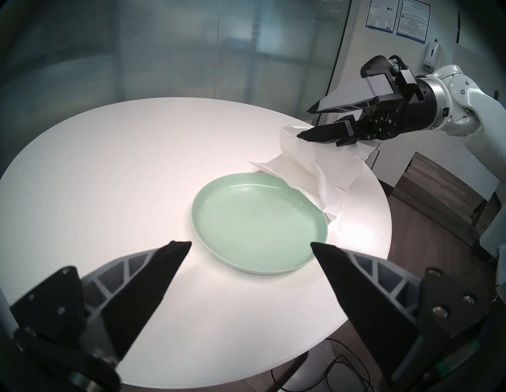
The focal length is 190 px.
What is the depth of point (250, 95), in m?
1.20
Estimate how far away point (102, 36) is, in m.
0.54
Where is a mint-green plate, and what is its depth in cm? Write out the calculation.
Location: (257, 223)
Opposite edges: (204, 186), (310, 260)
Span in the image = sqrt((310 - 204)^2 + (260 - 186)^2) = 129 px
Physical span ≈ 18.5 cm
Distance = focal length * physical span / span in the image = 190 * 18.5 / 129 = 27.2 cm
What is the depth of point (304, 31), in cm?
120.0
